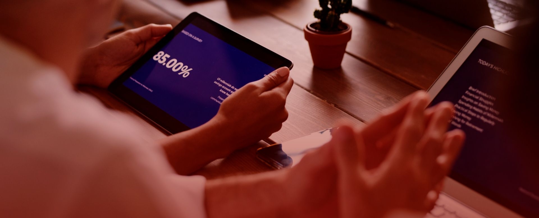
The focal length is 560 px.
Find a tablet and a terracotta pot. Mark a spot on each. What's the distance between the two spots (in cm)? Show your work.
Tablet: at (192, 73), depth: about 71.8 cm
Terracotta pot: at (327, 46), depth: about 77.5 cm
Offset across the image: about 18.2 cm
Depth offset = 77.5 - 71.8 = 5.7 cm
Straight-line distance = sqrt(offset across the image^2 + depth offset^2) = sqrt(18.2^2 + 5.7^2) = 19.1 cm
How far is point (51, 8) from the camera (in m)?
0.39
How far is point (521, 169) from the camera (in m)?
0.56
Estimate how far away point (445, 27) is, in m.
0.92
